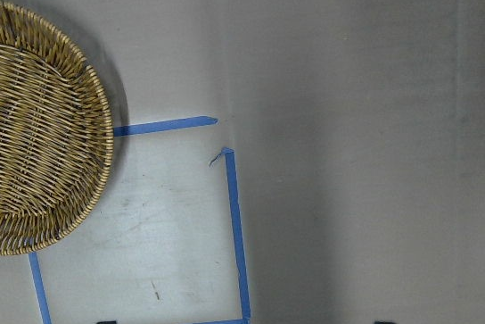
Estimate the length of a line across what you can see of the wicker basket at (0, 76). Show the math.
Actual size ≈ 24.0 cm
Opposite edges: (13, 5), (13, 253)
Size in pixels = 253 − 5 = 248 px
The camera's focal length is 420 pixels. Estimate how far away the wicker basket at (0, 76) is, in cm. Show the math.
Depth = focal length × actual size ÷ size in pixels = 420 × 24.0 ÷ 248 = 40.6 cm
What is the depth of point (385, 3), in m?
0.399
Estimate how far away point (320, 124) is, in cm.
42.9
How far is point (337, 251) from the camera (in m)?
0.462
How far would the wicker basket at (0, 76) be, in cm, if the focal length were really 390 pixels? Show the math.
Depth = focal length × actual size ÷ size in pixels = 390 × 24.0 ÷ 248 = 37.7 cm
